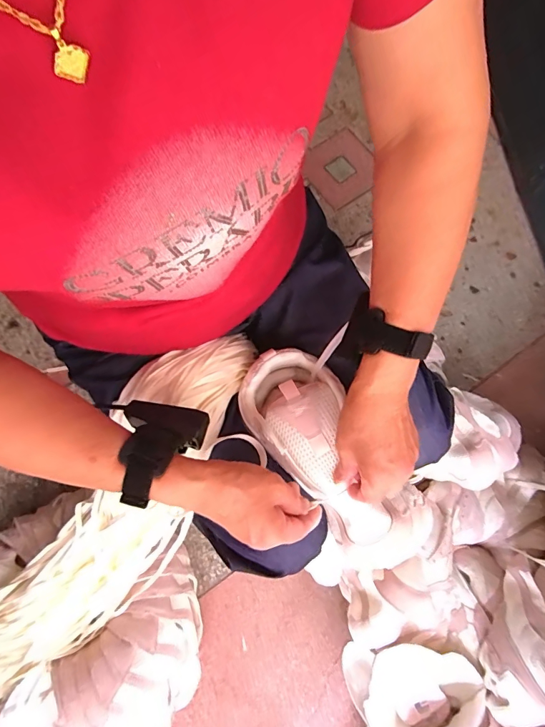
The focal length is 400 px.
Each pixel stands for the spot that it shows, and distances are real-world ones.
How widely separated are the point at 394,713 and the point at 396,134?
814 mm

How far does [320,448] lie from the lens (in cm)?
39.0

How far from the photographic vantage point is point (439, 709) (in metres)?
0.663

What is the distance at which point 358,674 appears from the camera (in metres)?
0.690

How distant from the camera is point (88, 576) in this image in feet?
2.112

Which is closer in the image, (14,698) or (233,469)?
(233,469)

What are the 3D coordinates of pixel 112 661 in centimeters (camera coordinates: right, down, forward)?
(-24.9, 46.4, 60.7)

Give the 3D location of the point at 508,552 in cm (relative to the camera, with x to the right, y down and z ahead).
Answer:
(40.9, 32.8, 68.6)

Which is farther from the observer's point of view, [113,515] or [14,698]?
[14,698]

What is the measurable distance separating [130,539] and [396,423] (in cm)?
43.3

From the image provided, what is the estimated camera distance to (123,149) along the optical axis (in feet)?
0.574

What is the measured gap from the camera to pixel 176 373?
1.314 feet

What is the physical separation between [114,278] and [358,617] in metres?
0.607

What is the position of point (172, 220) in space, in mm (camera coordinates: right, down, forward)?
(-51, -73, 204)

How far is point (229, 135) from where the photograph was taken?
0.610ft

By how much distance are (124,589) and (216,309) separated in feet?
1.760

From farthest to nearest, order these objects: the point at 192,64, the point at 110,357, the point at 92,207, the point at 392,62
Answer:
the point at 110,357 → the point at 392,62 → the point at 92,207 → the point at 192,64

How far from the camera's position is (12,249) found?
184mm

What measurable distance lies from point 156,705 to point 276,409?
22.44 inches

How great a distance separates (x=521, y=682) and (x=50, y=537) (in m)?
0.772

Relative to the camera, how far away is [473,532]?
67.0cm

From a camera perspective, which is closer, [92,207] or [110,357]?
[92,207]

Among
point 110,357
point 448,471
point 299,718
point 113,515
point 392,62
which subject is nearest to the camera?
point 392,62
